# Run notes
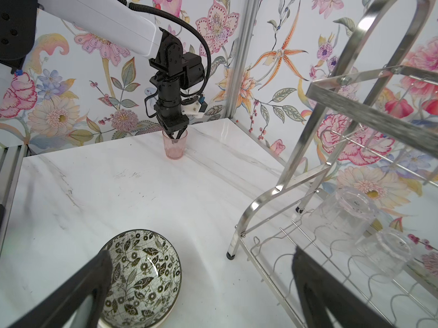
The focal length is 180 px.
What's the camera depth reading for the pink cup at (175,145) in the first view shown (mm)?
roughly 528 mm

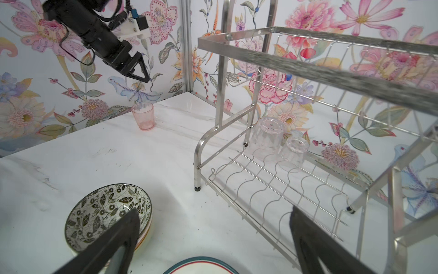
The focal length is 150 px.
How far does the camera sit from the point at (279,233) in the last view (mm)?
roughly 333 mm

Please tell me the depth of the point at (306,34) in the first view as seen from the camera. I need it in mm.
roughly 526 mm

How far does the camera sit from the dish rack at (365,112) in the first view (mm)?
roughly 145 mm

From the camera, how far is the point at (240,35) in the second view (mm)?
roughly 268 mm

